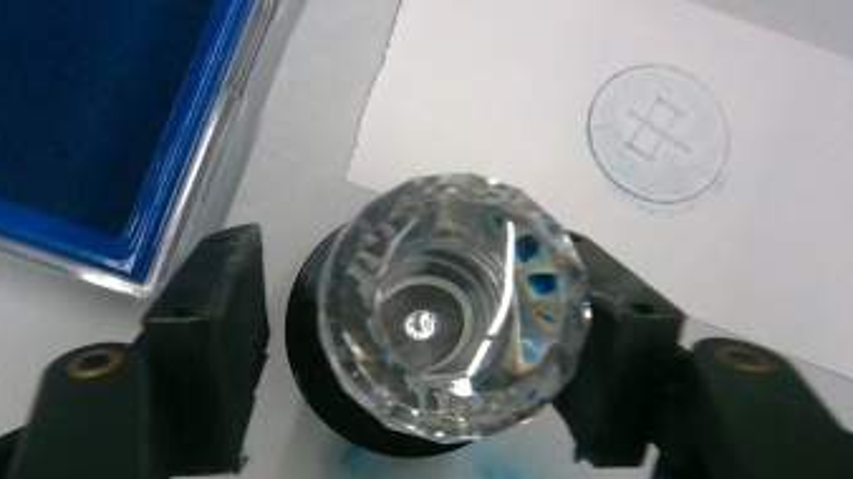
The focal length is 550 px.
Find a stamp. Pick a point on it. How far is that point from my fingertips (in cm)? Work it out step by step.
Where the fingertips would meet: pixel (385, 279), depth ≈ 10.8 cm
Stamp: pixel (657, 117), depth ≈ 14.8 cm
Ahead = object depth - fingertip depth = 14.8 - 10.8 = 4.0 cm
Right of the fingertips ≈ 7.5 cm
Down from the fingertips ≈ -4.6 cm
Distance = √(ahead² + right² + down²) = √(4.0² + 7.5² + (-4.6)²) = 9.7 cm
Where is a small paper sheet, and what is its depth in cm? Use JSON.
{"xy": [692, 134], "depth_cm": 14.8}
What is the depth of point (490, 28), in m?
0.147
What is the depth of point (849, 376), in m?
0.143
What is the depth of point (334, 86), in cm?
14.2
